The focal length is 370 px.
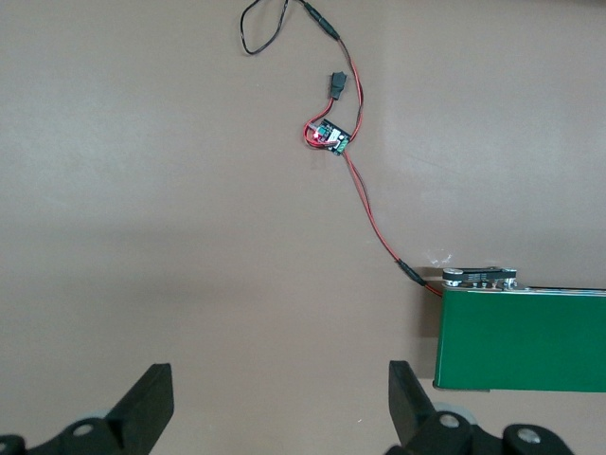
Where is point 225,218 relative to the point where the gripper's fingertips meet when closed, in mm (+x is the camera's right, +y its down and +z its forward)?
(-114, -83, 404)

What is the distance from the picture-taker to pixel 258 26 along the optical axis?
53.3cm

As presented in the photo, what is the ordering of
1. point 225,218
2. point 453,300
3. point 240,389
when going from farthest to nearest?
point 240,389
point 225,218
point 453,300

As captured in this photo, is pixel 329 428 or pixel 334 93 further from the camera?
pixel 329 428

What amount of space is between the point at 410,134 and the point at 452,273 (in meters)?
0.22

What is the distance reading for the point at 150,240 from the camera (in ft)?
1.86

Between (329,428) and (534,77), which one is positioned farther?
(329,428)

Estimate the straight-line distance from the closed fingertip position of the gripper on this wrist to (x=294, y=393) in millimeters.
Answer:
490

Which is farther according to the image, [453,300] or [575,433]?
[575,433]

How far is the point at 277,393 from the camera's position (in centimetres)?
60.7

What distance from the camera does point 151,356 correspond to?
592mm

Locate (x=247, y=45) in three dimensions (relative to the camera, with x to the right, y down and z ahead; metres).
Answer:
(-0.086, -0.274, 0.536)

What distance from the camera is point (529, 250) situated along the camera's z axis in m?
0.59

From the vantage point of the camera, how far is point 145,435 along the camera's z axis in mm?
125

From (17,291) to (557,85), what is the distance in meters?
0.90

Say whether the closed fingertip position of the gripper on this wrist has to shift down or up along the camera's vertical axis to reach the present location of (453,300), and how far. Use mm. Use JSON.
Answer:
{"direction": "down", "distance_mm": 36}

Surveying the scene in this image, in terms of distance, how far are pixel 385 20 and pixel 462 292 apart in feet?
1.35

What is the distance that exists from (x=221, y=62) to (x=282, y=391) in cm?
52.6

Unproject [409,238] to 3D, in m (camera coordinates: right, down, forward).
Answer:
(0.164, 0.011, 0.580)

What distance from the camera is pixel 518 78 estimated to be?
1.812ft

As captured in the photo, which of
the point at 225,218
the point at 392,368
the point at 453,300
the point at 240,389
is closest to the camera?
the point at 392,368

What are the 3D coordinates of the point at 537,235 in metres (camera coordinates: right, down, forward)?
(0.372, 0.006, 0.585)

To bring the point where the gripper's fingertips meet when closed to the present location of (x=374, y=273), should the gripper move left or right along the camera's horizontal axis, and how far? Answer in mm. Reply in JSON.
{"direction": "right", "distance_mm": 120}

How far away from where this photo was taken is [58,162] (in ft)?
1.80

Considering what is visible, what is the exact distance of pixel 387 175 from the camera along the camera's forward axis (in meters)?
0.57

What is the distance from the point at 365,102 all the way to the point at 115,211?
0.42 metres

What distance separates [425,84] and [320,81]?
0.521 ft
